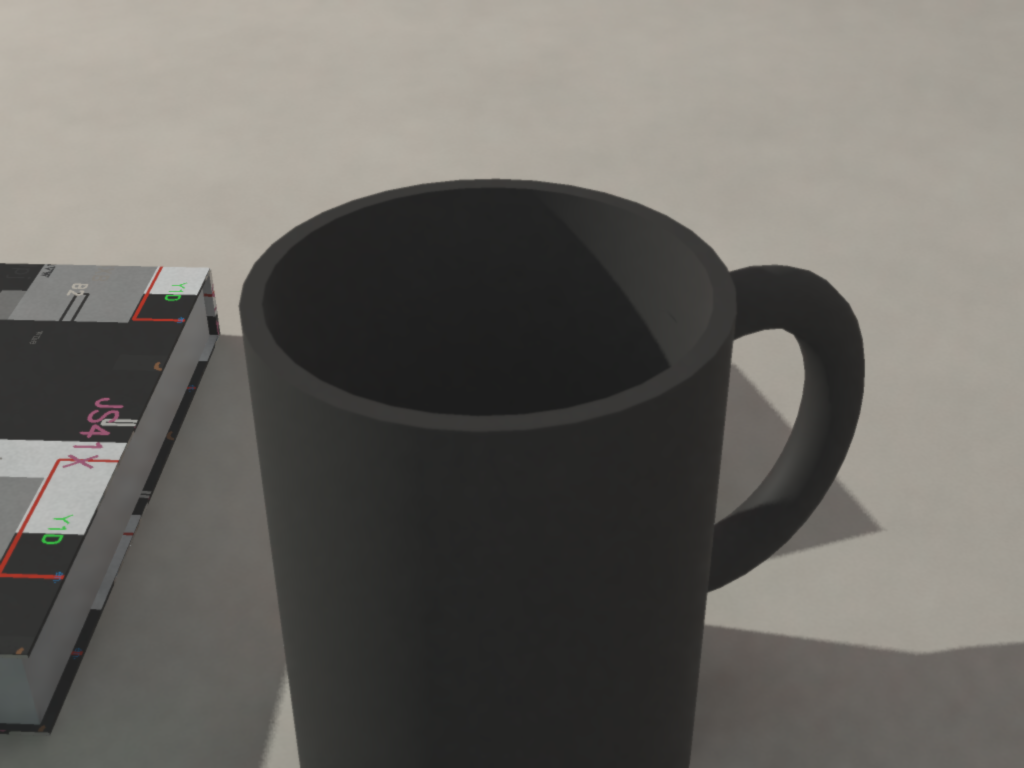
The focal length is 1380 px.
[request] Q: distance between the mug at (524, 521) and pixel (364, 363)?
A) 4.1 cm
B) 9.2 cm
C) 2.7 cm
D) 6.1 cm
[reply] D) 6.1 cm
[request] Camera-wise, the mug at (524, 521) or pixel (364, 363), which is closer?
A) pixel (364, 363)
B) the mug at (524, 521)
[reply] B) the mug at (524, 521)
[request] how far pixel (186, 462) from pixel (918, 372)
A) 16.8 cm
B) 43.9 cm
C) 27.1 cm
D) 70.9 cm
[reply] A) 16.8 cm
